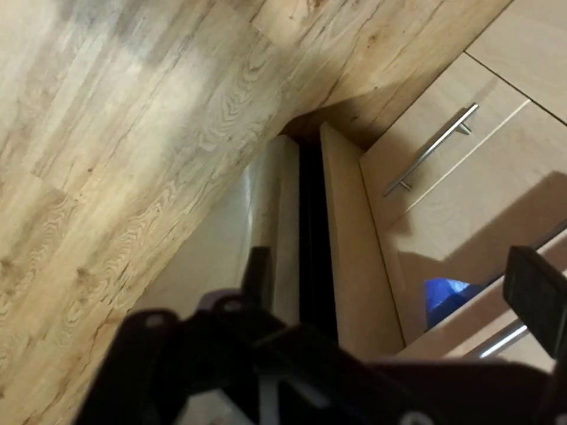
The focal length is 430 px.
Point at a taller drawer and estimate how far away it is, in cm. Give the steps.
Location: (466, 86)
Opposite edges: (370, 201), (496, 76)
Span in the image = sqrt((496 - 370)**2 + (201 - 76)**2) = 177 px
Actual span ~ 29.0 cm
Distance = focal length * actual span / span in the image = 430 * 29.0 / 177 = 70.5 cm
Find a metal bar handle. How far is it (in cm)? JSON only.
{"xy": [458, 126], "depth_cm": 65.5}
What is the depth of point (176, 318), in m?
0.109
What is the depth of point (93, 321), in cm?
131.5
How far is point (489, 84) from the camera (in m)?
0.701
